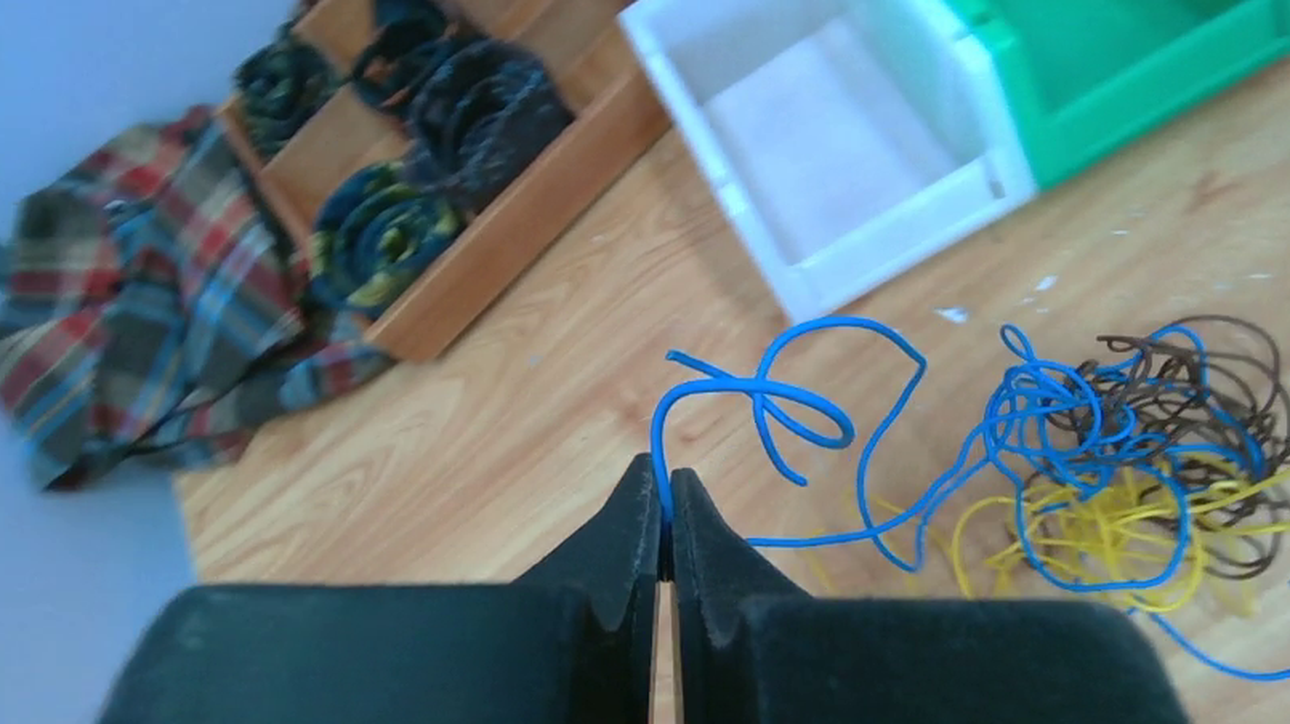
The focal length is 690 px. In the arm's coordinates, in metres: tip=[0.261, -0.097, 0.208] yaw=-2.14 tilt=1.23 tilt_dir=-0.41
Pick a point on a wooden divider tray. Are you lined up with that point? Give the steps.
Wooden divider tray: at (350, 136)
Spot straight below the gripper: (840, 559)
Error right in the picture ≈ -0.297 m
Error up in the picture ≈ 0.274 m
Picture right, in the arm's axes = (cos(yaw), sin(yaw)) = (cos(-2.14), sin(-2.14)) = (-0.539, -0.842)
Picture up, in the arm's axes = (-sin(yaw), cos(yaw)) = (0.842, -0.539)
Move = error right · picture right + error up · picture up = -0.297 · (-0.539, -0.842) + 0.274 · (0.842, -0.539) = (0.391, 0.102) m
New position = tip + move = (0.261, -0.097) + (0.391, 0.102) = (0.652, 0.005) m
Distance to move = √(0.391² + 0.102²) = 0.404 m
Lined up (within 0.02 m)? 0.404 ≥ 0.02, so no
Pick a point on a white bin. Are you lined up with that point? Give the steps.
White bin: at (835, 103)
Spot straight below the gripper: (840, 559)
Error right in the picture ≈ 0.014 m
Error up in the picture ≈ 0.244 m
Picture right, in the arm's axes = (cos(yaw), sin(yaw)) = (cos(-2.14), sin(-2.14)) = (-0.539, -0.842)
Picture up, in the arm's axes = (-sin(yaw), cos(yaw)) = (0.842, -0.539)
Move = error right · picture right + error up · picture up = 0.014 · (-0.539, -0.842) + 0.244 · (0.842, -0.539) = (0.198, -0.143) m
New position = tip + move = (0.261, -0.097) + (0.198, -0.143) = (0.459, -0.240) m
Distance to move = √(0.198² + (-0.143)²) = 0.244 m
Lined up (within 0.02 m)? 0.244 ≥ 0.02, so no
